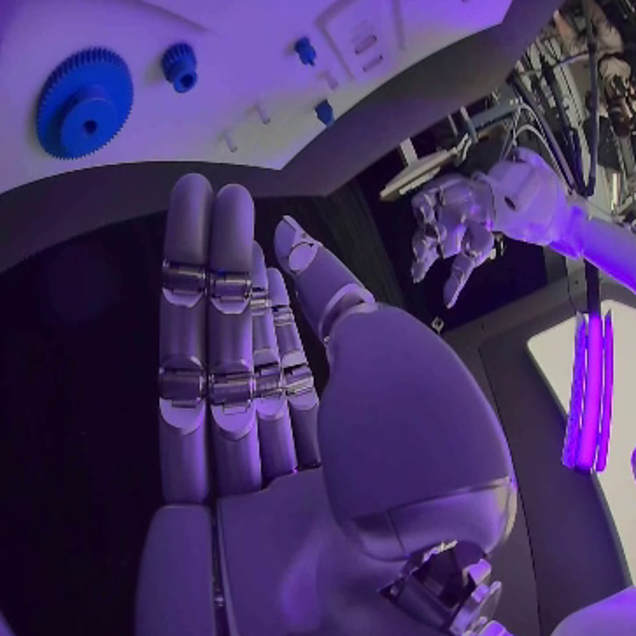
depth to pixel (254,141) (cm):
25.1
pixel (202,90) ↔ pixel (254,141) distance (cm):
11.6
pixel (344,121) distance to camera (cm):
32.5
pixel (146,204) camera depth (cm):
22.1
3D dist pixel (237,176) to pixel (344,121) (cm):
17.8
pixel (204,156) camera distance (cm):
21.8
